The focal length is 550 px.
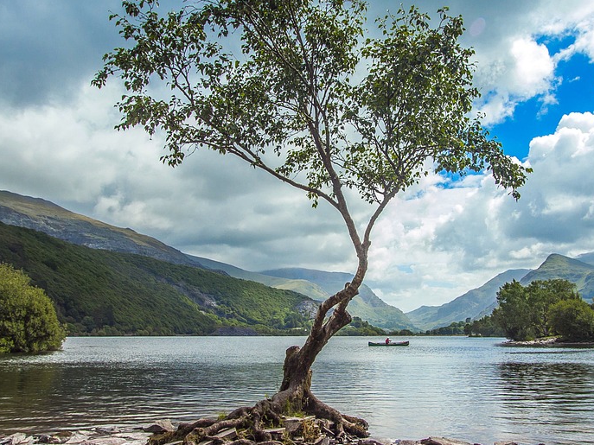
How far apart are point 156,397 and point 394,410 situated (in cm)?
1879

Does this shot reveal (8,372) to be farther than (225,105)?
Yes

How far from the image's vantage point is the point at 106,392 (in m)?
45.9

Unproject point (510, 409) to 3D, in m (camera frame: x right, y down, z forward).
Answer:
(13.29, 11.55, 33.30)

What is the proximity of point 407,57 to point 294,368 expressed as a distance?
1384 centimetres

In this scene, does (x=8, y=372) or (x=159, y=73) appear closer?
(x=159, y=73)

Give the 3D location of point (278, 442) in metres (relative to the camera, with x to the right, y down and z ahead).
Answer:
(-0.49, 6.82, 17.45)

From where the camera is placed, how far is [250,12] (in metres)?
23.5

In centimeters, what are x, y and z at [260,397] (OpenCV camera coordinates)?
(-240, 1236, 3987)

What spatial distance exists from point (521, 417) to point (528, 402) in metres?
8.17

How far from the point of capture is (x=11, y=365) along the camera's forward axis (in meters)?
73.6

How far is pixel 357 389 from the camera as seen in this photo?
4858 cm

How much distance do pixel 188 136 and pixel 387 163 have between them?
8878 mm

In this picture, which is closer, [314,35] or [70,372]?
[314,35]

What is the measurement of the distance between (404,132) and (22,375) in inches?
2049

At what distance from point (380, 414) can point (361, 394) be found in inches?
487

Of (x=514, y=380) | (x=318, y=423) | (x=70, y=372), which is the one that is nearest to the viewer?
(x=318, y=423)

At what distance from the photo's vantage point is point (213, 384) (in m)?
52.7

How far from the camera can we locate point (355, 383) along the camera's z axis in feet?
181

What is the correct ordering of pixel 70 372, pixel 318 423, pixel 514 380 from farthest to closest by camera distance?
pixel 70 372, pixel 514 380, pixel 318 423

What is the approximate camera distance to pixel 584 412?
3120 centimetres

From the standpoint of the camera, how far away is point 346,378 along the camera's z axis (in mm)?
61015

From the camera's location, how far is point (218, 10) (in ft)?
78.4
